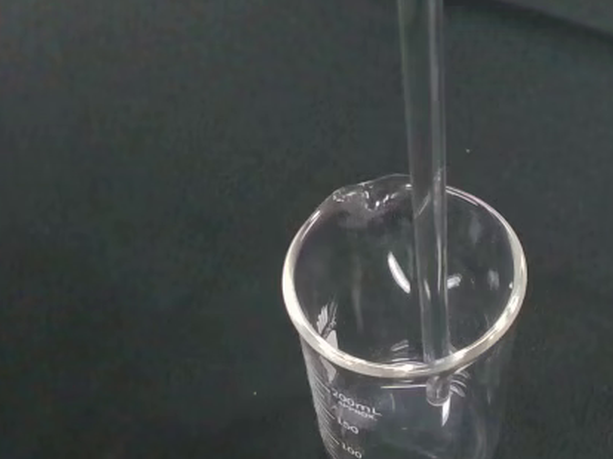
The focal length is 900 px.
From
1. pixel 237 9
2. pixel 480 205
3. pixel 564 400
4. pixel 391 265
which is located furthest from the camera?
pixel 237 9

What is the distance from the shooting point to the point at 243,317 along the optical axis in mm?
372

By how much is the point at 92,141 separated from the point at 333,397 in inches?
9.18

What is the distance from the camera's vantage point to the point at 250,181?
16.59 inches

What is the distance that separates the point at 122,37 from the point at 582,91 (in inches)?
9.55

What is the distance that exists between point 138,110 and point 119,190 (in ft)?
0.176

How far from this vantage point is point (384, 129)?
1.427 ft

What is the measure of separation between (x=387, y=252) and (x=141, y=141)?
0.192 m

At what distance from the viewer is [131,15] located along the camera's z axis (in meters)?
0.511

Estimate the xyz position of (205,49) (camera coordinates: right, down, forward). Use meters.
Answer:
(-0.053, -0.095, 0.486)

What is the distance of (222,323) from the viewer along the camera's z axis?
1.218ft

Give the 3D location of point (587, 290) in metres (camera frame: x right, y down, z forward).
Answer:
(0.114, 0.025, 0.363)

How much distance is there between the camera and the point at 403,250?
29.3cm

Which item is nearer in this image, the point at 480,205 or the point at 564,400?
the point at 480,205

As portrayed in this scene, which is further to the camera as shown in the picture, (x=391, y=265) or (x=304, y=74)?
(x=304, y=74)

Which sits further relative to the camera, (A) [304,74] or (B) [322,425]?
(A) [304,74]

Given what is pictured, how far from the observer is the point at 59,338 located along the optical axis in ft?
1.230

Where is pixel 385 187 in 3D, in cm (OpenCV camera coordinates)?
(2.5, -1.3, 28.5)

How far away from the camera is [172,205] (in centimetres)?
41.7

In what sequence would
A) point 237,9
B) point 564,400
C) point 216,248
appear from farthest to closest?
point 237,9
point 216,248
point 564,400

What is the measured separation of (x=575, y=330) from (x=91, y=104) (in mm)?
263

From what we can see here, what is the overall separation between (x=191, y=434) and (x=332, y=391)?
9.7 cm

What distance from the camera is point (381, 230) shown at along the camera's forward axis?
0.948 feet
